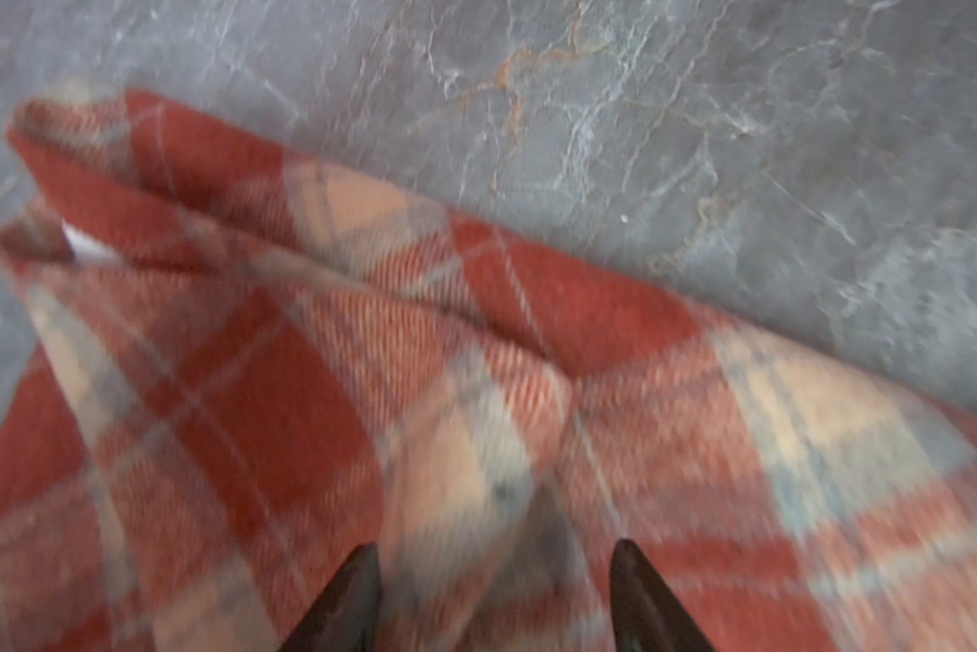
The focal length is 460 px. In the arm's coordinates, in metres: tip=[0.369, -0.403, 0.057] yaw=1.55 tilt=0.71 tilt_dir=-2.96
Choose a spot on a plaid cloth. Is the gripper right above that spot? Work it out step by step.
Plaid cloth: at (320, 367)
Spot straight below the gripper: (494, 563)
Offset right in the picture ≈ -0.049 m
Offset up in the picture ≈ 0.041 m
Picture right, in the arm's axes = (cos(yaw), sin(yaw)) = (cos(1.55), sin(1.55)) = (0.021, 1.000)
Picture up, in the arm's axes = (-sin(yaw), cos(yaw)) = (-1.000, 0.021)
Move = offset right × picture right + offset up × picture up = -0.049 × (0.021, 1.000) + 0.041 × (-1.000, 0.021) = (-0.042, -0.048) m
Target = tip + move = (0.369, -0.403) + (-0.042, -0.048) = (0.327, -0.451) m
Distance to move = √((-0.042)² + (-0.048)²) = 0.064 m
Lined up (within 0.02 m)? 0.064 ≥ 0.02, so no
